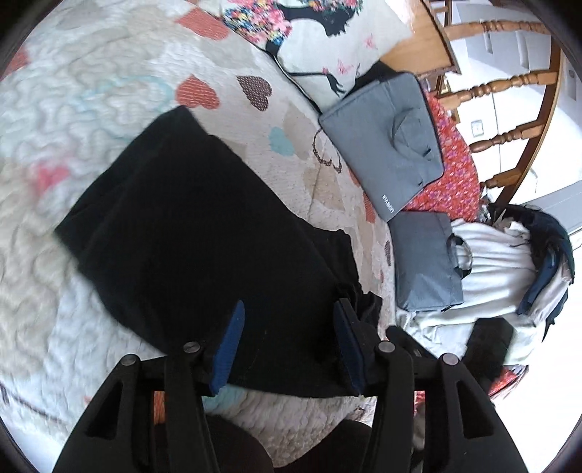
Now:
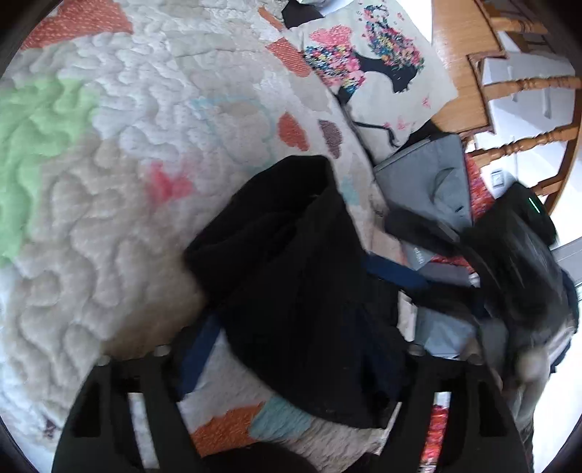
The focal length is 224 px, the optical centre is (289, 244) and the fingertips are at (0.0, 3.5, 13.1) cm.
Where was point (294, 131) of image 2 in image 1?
[199, 92]
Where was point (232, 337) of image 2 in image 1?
[105, 298]
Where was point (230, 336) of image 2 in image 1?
[102, 297]
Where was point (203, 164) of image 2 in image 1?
[81, 149]
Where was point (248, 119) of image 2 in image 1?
[137, 95]
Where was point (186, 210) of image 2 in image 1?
[62, 192]
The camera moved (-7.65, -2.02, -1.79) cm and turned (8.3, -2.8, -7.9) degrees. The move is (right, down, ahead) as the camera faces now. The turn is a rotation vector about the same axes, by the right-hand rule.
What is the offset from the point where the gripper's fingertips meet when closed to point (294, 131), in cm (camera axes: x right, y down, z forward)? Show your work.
In image 1: (199, 92)
Lens distortion: too large to triangulate
Depth by eye: about 24.3 cm
Right of the camera: about 0.6 cm
Down from the camera: about -13.4 cm
From the fingertips = (right, down, depth) - fingertips = (0.6, -13.4, 24.3) - (0.0, 3.5, 13.1) = (0.6, -16.9, 11.2) cm
Between the fingers? no
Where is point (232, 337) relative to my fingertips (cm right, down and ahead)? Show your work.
In image 1: (105, 298)
Lens distortion: too large to triangulate
Depth by eye: about 11.5 cm
Right of the camera: about -3.2 cm
Down from the camera: about 5.2 cm
From the fingertips = (right, down, depth) - fingertips = (-3.2, 5.2, 11.5) - (0.0, 3.5, 13.1) = (-3.2, 1.7, -1.6) cm
Between the fingers? maybe
